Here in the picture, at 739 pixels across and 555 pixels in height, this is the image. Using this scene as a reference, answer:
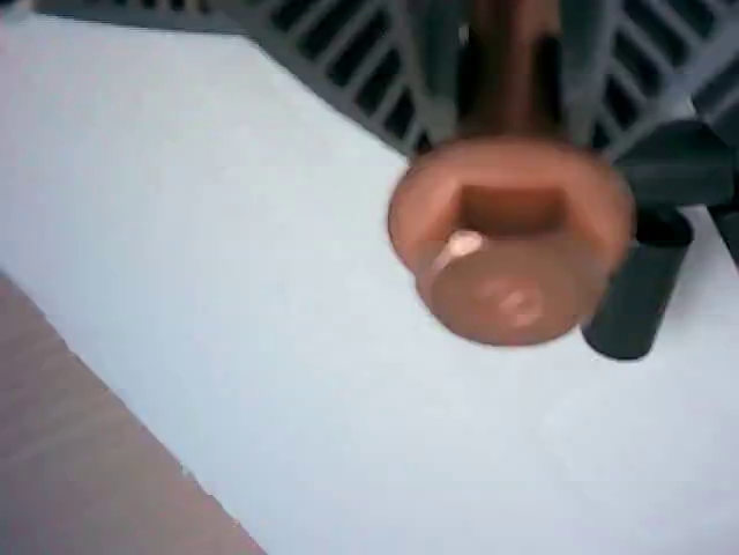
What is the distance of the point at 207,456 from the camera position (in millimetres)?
188

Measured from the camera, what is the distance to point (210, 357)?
205mm

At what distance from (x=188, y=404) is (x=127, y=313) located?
0.04 meters

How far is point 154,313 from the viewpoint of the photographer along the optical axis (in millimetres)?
205

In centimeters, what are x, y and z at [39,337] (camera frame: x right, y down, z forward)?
(-11.4, 2.4, 18.9)

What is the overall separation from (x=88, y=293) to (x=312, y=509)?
0.382ft

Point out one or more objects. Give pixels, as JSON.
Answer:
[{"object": "bolt", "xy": [508, 249]}]

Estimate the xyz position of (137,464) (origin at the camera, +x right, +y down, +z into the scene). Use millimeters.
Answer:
(-75, 66, 180)

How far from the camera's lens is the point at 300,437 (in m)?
0.20

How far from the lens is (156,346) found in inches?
7.88

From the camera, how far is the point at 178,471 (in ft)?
0.60

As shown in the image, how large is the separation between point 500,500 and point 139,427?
0.14 metres

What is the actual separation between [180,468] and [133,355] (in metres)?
0.04

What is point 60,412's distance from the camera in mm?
181

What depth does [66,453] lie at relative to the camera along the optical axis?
6.93 inches
